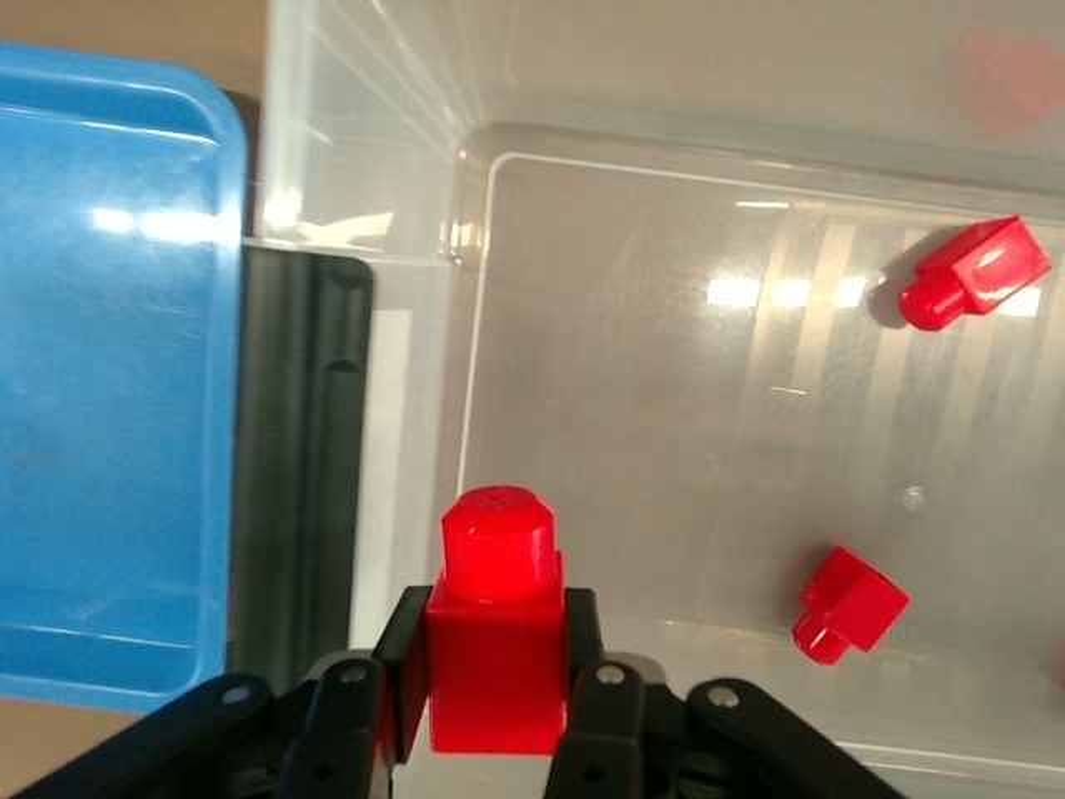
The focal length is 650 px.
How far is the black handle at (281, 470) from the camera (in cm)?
17.4
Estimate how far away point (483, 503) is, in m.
0.153
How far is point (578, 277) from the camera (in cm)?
33.0
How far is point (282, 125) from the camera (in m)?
0.164
